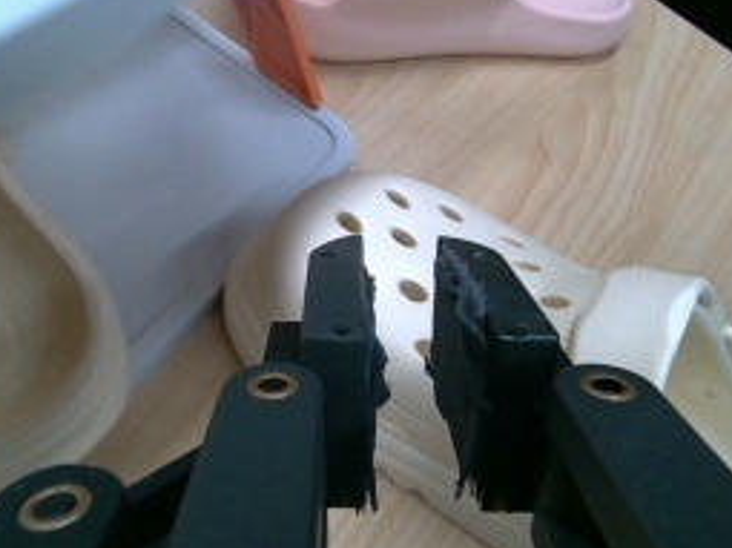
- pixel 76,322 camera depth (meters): 0.18
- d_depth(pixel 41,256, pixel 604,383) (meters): 0.11
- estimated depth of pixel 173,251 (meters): 0.25
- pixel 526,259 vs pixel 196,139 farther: pixel 196,139
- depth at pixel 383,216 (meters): 0.22
